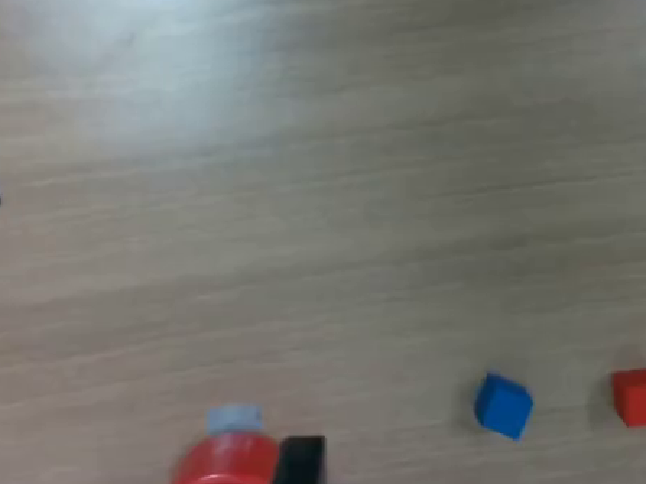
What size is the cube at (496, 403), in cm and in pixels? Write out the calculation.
True size ≈ 3.1 cm
Opposite edges: (478, 395), (527, 416)
Apparent size = √((527 − 478)² + (416 − 395)²) = 53 px
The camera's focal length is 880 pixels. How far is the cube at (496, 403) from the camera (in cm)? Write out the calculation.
Distance = focal length × true size / apparent size = 880 × 3.1 / 53 = 51.5 cm
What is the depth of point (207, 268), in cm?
52.7
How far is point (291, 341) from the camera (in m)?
0.537
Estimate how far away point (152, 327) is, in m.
0.528
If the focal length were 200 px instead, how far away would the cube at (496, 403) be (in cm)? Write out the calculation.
Distance = focal length × true size / apparent size = 200 × 3.1 / 53 = 11.7 cm
